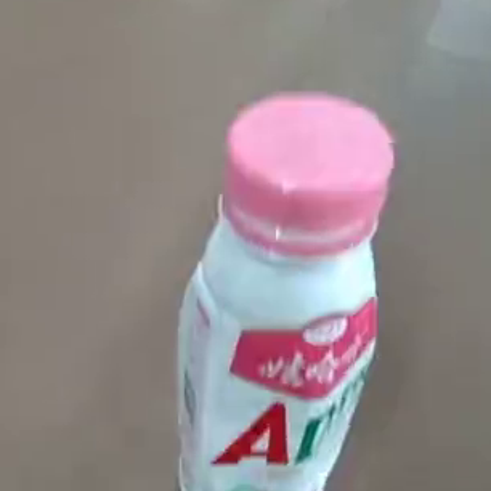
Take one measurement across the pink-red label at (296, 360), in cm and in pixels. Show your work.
True size ≈ 4.1 cm
Edges: (237, 375), (371, 342)
Apparent size = √((371 − 237)² + (375 − 342)²) = 138 px
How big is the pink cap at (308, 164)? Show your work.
True size ≈ 4.1 cm
Edges: (302, 254), (314, 93)
Apparent size = √((314 − 302)² + (254 − 93)²) = 161 px
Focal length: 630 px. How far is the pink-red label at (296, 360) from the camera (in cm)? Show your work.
Depth = focal length × true size ÷ apparent size = 630 × 4.1 ÷ 138 = 18.7 cm
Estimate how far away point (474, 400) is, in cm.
32.7
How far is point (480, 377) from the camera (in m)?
0.335
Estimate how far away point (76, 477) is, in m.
0.306
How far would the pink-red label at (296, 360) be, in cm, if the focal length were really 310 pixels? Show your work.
Depth = focal length × true size ÷ apparent size = 310 × 4.1 ÷ 138 = 9.2 cm
